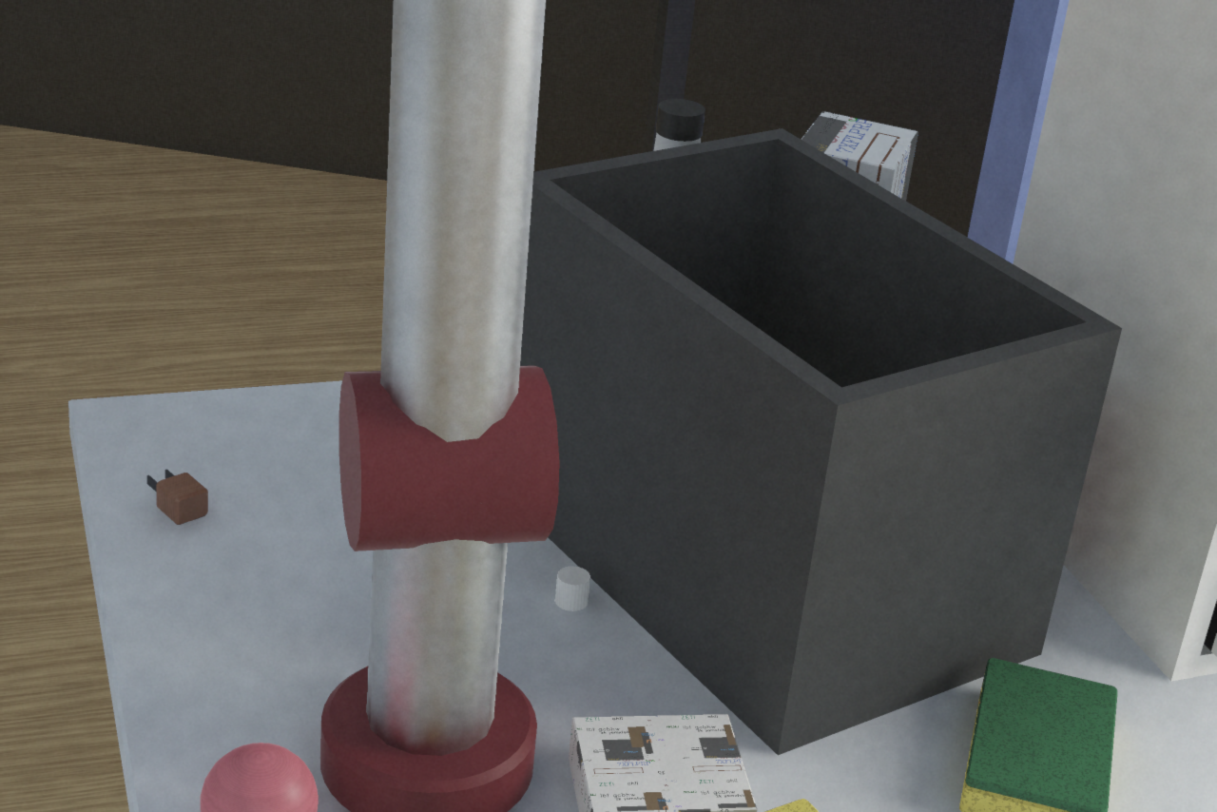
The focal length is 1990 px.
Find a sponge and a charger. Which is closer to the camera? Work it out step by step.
Sponge: pixel (1040, 743), depth: about 107.4 cm
Charger: pixel (180, 496), depth: about 121.3 cm
Compare the depths: 107.4 < 121.3
Closer to the camera: sponge
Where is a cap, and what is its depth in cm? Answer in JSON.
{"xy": [572, 589], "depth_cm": 117.5}
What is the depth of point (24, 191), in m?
3.705
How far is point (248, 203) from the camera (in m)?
3.752
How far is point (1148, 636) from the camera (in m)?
1.195
